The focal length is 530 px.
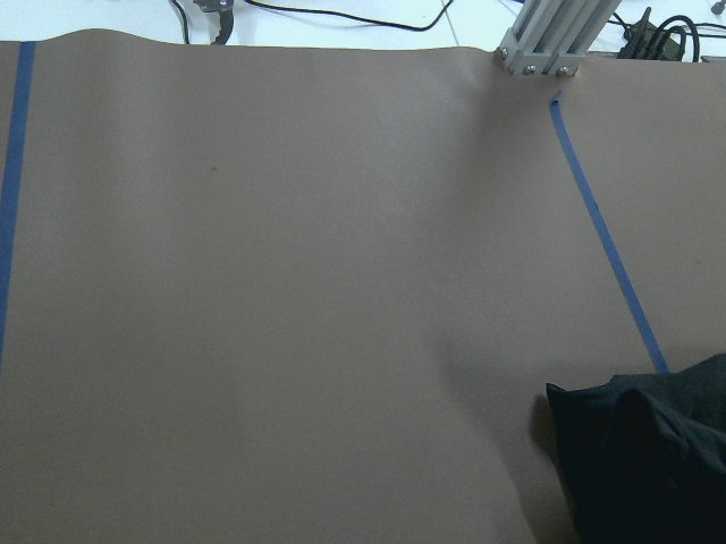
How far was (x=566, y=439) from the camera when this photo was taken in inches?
12.17

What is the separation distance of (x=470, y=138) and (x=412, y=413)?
22.1 cm

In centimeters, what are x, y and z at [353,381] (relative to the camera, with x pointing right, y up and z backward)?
(-0.6, -6.2, -30.7)

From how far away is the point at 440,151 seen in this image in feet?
1.311

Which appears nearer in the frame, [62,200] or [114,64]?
[62,200]

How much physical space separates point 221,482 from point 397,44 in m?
0.510

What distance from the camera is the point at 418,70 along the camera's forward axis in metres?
0.433

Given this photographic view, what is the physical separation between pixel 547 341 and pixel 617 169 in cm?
17.6

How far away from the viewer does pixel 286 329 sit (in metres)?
0.314

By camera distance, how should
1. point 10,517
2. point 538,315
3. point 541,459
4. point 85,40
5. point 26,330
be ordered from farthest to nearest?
point 85,40, point 538,315, point 541,459, point 26,330, point 10,517

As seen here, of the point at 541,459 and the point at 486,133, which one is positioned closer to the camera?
the point at 541,459

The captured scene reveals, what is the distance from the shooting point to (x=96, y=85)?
364 mm

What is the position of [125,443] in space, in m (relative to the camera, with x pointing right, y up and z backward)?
(-0.122, -0.087, -0.270)

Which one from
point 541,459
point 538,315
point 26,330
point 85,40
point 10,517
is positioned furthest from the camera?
point 85,40

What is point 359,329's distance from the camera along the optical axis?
1.058 feet

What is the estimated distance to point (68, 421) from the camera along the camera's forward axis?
0.270 m

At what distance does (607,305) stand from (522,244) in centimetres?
7.2

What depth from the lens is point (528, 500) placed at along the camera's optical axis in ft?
0.969

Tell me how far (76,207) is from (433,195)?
9.20 inches

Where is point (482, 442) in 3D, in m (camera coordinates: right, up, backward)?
(0.069, -0.097, -0.305)

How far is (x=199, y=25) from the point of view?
551 millimetres

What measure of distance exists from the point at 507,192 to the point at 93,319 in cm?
29.0

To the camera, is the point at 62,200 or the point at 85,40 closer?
the point at 62,200
